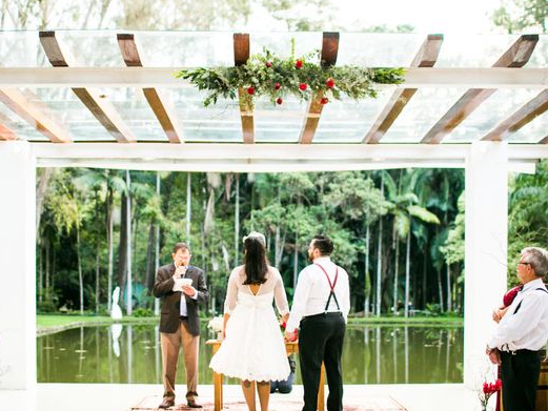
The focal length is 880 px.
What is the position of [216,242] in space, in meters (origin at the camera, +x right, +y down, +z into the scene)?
(-1.49, 0.95, 22.68)

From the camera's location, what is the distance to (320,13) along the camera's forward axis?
81.8 ft

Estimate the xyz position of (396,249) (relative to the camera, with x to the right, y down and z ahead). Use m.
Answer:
(3.21, 1.16, 23.24)

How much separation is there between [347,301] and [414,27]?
19466 millimetres

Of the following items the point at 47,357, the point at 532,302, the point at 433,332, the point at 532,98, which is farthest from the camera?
the point at 433,332

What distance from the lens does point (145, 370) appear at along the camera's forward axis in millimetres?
12365

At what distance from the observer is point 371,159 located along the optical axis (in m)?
9.99

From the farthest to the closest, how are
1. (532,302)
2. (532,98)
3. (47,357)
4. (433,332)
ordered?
1. (433,332)
2. (47,357)
3. (532,98)
4. (532,302)

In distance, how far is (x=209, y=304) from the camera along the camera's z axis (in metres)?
22.5

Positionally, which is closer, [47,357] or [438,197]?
[47,357]

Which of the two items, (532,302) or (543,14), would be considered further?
(543,14)

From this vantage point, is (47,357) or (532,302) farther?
(47,357)

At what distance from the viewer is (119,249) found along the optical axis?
22949mm

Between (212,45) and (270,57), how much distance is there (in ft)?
1.38

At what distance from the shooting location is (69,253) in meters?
23.0

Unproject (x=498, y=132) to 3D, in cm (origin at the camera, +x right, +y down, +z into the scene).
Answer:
(218, -71, 860)

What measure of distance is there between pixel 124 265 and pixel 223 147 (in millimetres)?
13822

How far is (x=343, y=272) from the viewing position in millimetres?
6863

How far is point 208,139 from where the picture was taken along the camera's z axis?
925cm

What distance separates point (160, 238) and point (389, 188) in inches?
241

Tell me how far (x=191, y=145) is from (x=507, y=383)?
4834mm

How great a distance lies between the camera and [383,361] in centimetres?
1409

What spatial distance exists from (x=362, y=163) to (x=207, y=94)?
11.3 ft
